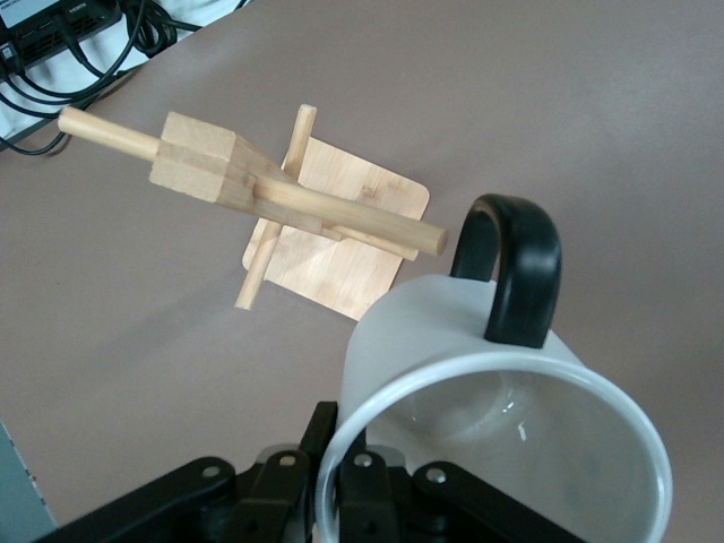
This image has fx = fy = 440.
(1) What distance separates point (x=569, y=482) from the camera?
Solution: Maybe 0.16 m.
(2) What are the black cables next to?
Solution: The black cables are next to a black box in the top left corner.
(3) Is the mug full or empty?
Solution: Empty
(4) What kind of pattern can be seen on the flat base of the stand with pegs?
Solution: Wood grain
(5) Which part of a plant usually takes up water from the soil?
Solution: The roots
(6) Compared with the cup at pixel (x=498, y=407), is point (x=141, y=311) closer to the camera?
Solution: no
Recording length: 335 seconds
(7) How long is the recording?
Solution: The recording is 335 seconds long.
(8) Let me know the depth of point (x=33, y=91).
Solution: Roughly 0.49 m from the viewpoint.
